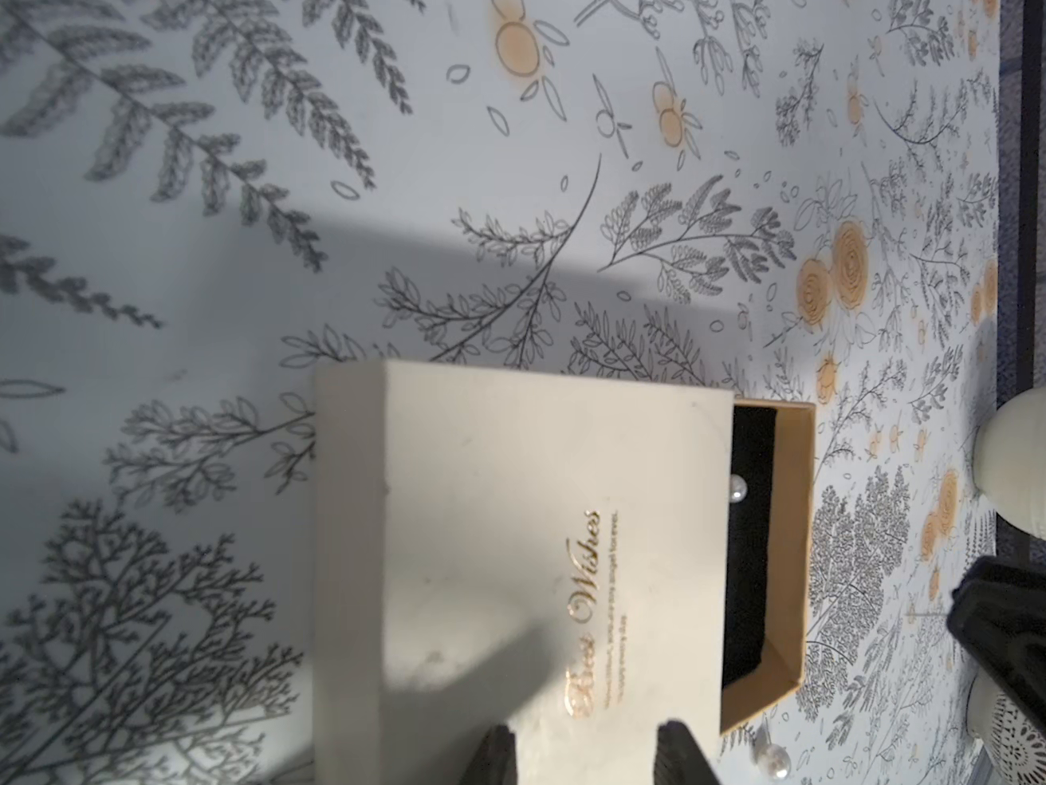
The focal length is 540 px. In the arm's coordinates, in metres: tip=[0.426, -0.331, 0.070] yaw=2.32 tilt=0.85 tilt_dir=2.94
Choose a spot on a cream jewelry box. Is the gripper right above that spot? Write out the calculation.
Cream jewelry box: pixel (525, 510)
Where the gripper would land: (544, 726)
Gap right in the image ≈ -0.005 m
Gap up in the image ≈ 0.039 m
Image right, in the arm's axes = (cos(yaw), sin(yaw)) = (cos(2.32), sin(2.32)) = (-0.681, 0.732)
Image up, in the arm's axes = (-sin(yaw), cos(yaw)) = (-0.732, -0.681)
Move = gap right · image right + gap up · image up = -0.005 · (-0.681, 0.732) + 0.039 · (-0.732, -0.681) = (-0.025, -0.030) m
New position = tip + move = (0.426, -0.331) + (-0.025, -0.030) = (0.401, -0.361) m
Distance to move = √((-0.025)² + (-0.030)²) = 0.039 m
Lined up (within 0.02 m)? 0.039 ≥ 0.02, so no
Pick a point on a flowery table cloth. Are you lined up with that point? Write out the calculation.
Flowery table cloth: pixel (159, 187)
Where the gripper would land: (544, 726)
Gap right in the image ≈ -0.053 m
Gap up in the image ≈ 0.090 m
Image right, in the arm's axes = (cos(yaw), sin(yaw)) = (cos(2.32), sin(2.32)) = (-0.681, 0.732)
Image up, in the arm's axes = (-sin(yaw), cos(yaw)) = (-0.732, -0.681)
Move = gap right · image right + gap up · image up = -0.053 · (-0.681, 0.732) + 0.090 · (-0.732, -0.681) = (-0.030, -0.100) m
New position = tip + move = (0.426, -0.331) + (-0.030, -0.100) = (0.396, -0.431) m
Distance to move = √((-0.030)² + (-0.100)²) = 0.104 m
Lined up (within 0.02 m)? 0.104 ≥ 0.02, so no
